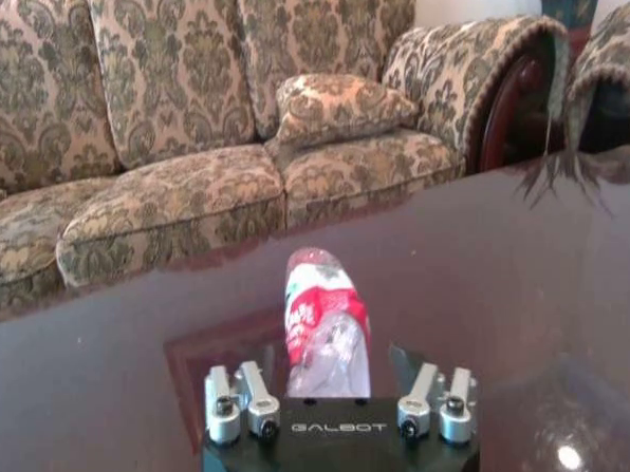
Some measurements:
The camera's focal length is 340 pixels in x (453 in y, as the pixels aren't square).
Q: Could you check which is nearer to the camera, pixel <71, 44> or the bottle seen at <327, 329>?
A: the bottle seen at <327, 329>
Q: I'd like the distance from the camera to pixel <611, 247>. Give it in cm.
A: 38 centimetres
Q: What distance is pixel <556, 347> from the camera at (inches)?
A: 11 inches
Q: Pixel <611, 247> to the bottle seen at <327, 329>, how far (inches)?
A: 14 inches
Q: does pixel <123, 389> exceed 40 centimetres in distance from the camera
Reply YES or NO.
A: NO
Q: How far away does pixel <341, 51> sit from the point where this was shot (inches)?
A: 55 inches
